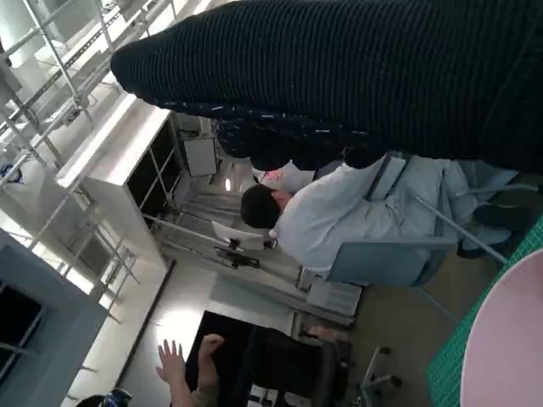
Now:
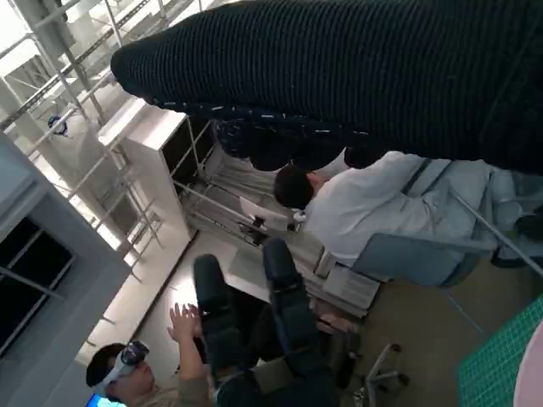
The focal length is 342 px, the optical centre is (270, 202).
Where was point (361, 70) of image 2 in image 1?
on the gripper
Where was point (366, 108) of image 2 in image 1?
on the gripper
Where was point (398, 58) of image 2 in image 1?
on the gripper
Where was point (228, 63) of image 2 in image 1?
moved
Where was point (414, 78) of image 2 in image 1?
on the gripper
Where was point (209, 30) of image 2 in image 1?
on the gripper
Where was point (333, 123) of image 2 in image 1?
on the gripper
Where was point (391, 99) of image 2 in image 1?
on the gripper
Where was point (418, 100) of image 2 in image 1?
on the gripper
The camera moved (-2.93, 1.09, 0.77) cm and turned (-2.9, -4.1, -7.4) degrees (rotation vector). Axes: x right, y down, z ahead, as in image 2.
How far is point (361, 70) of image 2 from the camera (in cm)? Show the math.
Same point in image 1: it moves with the camera, so can't triangulate
Depth ~ 6.7 cm
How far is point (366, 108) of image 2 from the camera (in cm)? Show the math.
Same point in image 1: it moves with the camera, so can't triangulate
Depth ~ 6.9 cm
